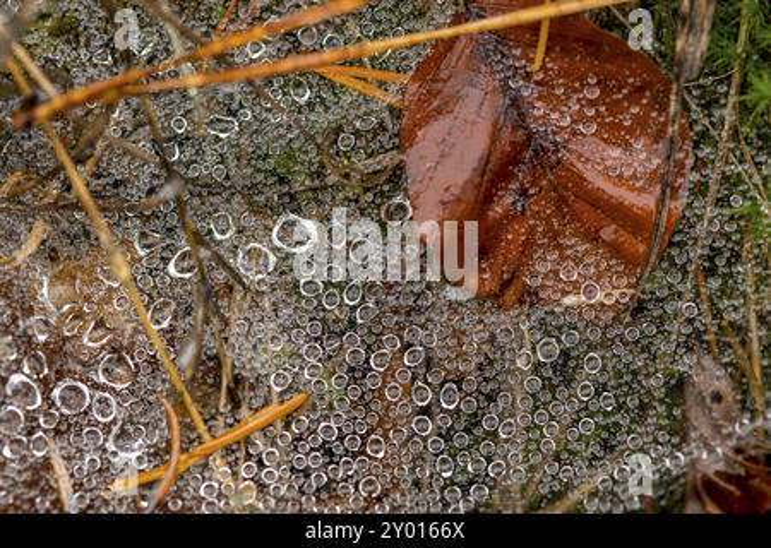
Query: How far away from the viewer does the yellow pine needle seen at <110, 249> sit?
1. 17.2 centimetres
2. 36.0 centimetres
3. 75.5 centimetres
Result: 1.
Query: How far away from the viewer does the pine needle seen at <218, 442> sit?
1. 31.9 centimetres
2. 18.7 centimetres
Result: 2.
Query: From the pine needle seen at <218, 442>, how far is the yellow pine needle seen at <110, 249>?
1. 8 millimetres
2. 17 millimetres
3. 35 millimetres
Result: 3.
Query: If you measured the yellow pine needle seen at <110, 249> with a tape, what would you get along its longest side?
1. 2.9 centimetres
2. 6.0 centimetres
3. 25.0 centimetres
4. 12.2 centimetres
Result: 2.
